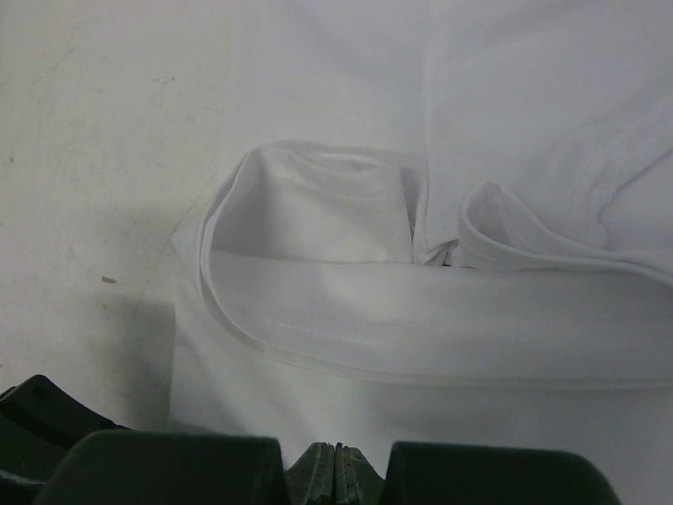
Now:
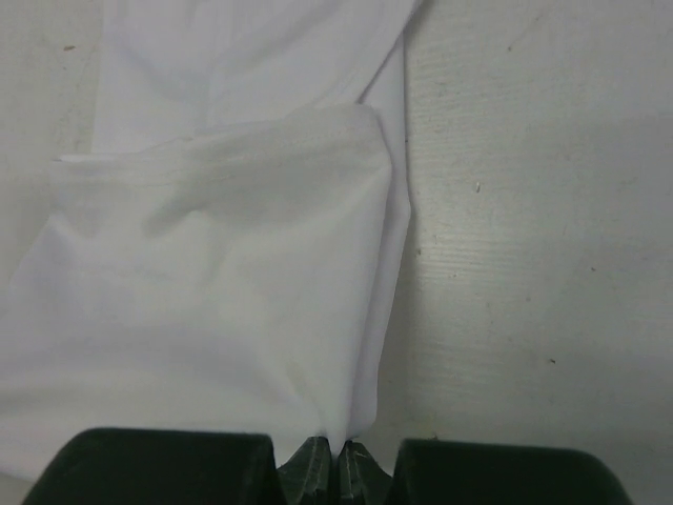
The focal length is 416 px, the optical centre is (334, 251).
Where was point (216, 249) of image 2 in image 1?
out of view
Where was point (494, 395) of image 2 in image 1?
out of view
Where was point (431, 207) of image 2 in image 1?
out of view
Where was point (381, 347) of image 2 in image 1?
out of view
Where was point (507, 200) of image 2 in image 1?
out of view
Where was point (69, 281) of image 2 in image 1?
out of view
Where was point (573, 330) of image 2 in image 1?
out of view
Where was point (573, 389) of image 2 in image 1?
out of view
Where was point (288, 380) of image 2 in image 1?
out of view
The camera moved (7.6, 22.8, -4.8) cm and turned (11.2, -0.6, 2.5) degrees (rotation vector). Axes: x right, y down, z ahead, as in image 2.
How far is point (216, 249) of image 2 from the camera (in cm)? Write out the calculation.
Same point in image 1: out of view, so can't triangulate
Depth by eye ≈ 22.5 cm
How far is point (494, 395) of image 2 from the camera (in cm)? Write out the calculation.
Same point in image 1: out of view, so can't triangulate
Depth by eye ≈ 17.5 cm
